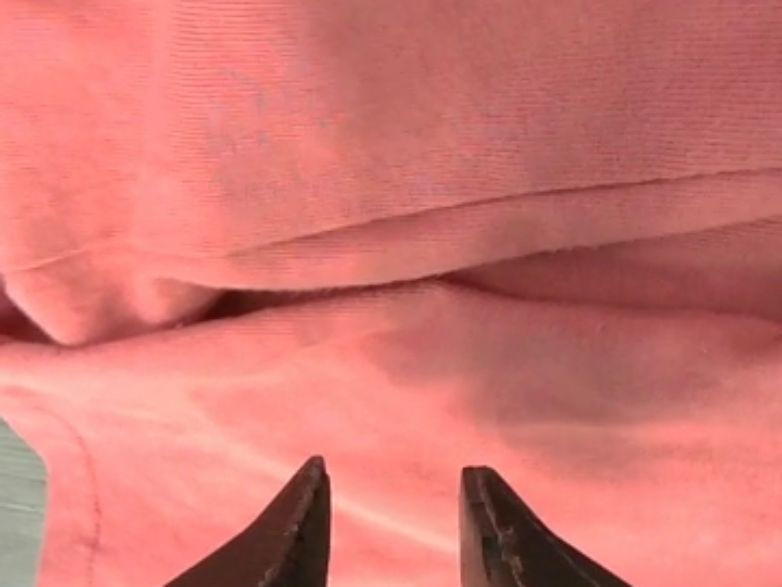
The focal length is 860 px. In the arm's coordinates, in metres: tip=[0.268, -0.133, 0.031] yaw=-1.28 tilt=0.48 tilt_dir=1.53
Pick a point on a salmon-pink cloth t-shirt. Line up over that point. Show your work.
Salmon-pink cloth t-shirt: at (665, 185)
Spot straight below the gripper: (443, 415)
Error right in the image ≈ 0.031 m
Error up in the image ≈ 0.059 m
Image right, in the arm's axes = (cos(yaw), sin(yaw)) = (cos(-1.28), sin(-1.28)) = (0.287, -0.958)
Image up, in the arm's axes = (-sin(yaw), cos(yaw)) = (0.958, 0.287)
Move = error right × image right + error up × image up = 0.031 × (0.287, -0.958) + 0.059 × (0.958, 0.287) = (0.065, -0.013) m
Goal = tip + move = (0.268, -0.133) + (0.065, -0.013) = (0.333, -0.146) m
Distance to move = √(0.065² + (-0.013)²) = 0.066 m
Already lined up (within 0.02 m)? 0.066 ≥ 0.02, so no
